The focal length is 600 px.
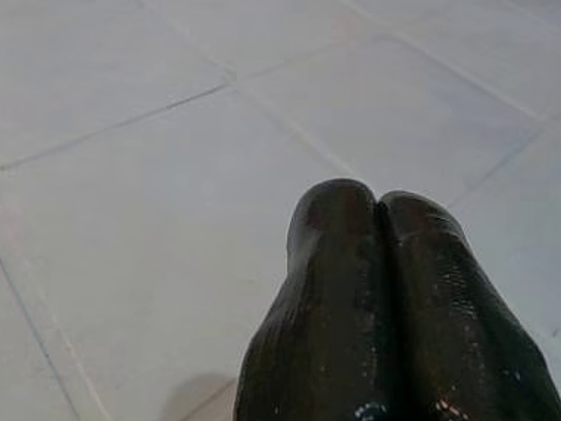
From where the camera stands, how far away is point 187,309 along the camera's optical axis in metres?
0.168

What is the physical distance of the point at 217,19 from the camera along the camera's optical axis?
0.307 m

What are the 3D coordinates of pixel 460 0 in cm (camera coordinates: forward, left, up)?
(36.9, -11.7, 13.8)

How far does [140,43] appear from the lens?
0.918ft

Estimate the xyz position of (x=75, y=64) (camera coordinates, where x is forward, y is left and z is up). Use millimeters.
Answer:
(260, 89, 64)

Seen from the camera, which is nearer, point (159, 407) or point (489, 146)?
point (159, 407)

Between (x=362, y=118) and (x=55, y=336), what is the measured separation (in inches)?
5.91

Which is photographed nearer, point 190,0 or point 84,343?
point 84,343

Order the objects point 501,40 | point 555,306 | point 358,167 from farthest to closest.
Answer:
point 501,40
point 358,167
point 555,306

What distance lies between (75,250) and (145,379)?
49 mm

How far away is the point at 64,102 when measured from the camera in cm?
23.8

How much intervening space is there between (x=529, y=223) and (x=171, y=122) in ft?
0.465

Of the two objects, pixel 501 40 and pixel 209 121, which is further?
pixel 501 40

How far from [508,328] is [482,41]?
299 mm

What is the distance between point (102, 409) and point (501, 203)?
0.502 ft

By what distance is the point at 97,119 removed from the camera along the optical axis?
0.757 ft

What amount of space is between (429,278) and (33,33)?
262mm

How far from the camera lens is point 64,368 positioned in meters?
0.152

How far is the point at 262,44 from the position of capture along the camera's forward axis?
292 millimetres

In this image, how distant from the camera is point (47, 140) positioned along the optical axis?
0.219 m

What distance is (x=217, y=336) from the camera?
0.532ft

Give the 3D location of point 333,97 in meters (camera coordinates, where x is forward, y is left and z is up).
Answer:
(0.261, -0.024, 0.051)

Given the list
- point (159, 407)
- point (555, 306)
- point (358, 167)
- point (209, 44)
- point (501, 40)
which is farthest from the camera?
point (501, 40)
